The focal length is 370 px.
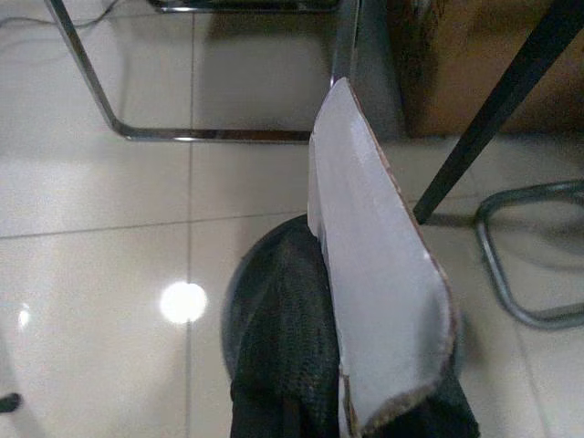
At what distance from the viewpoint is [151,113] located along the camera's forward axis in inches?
31.95

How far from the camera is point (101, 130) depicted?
0.798 m

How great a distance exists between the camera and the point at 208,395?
2.032 ft

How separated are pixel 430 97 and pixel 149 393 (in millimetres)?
722

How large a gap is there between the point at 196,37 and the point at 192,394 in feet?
2.594

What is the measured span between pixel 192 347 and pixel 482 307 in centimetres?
52.5

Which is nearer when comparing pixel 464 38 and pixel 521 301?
pixel 464 38

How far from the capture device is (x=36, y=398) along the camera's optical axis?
2.041 feet

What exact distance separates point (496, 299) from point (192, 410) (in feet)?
1.867

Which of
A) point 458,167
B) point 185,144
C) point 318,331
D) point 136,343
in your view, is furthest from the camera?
point 185,144

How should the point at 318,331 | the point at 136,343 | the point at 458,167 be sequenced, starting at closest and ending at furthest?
1. the point at 318,331
2. the point at 458,167
3. the point at 136,343

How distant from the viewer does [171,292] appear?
2.227 ft

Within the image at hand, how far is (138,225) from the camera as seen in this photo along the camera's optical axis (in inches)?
28.49

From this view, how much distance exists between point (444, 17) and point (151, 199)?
24.56 inches

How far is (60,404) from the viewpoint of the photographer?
0.618 m

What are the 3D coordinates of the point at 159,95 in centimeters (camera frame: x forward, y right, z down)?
(82.8, -32.0, -28.0)

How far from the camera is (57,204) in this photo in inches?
29.19

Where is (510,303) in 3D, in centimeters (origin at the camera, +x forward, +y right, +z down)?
(64.2, 37.3, 15.2)

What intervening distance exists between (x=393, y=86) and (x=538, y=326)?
567 millimetres

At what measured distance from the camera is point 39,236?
720mm

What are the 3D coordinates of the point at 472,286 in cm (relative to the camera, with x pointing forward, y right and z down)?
(67.2, 31.9, 12.6)

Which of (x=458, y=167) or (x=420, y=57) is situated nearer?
(x=458, y=167)

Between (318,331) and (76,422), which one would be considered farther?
(76,422)
